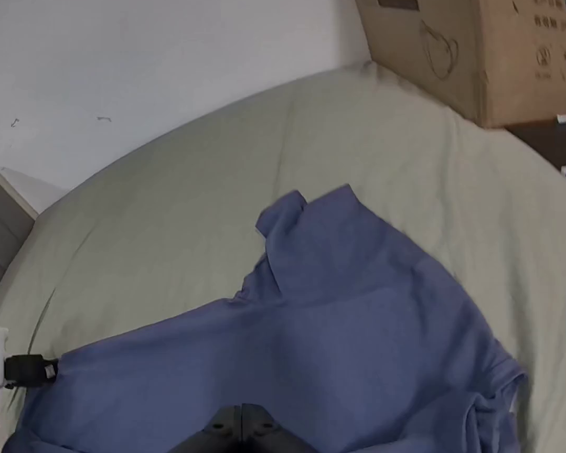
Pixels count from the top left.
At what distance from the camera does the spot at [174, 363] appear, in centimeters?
29.4
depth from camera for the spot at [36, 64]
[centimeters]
71.2
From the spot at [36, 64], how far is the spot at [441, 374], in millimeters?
1306
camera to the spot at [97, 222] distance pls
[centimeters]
66.1
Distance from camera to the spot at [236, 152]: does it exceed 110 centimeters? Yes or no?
no
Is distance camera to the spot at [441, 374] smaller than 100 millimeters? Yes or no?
no
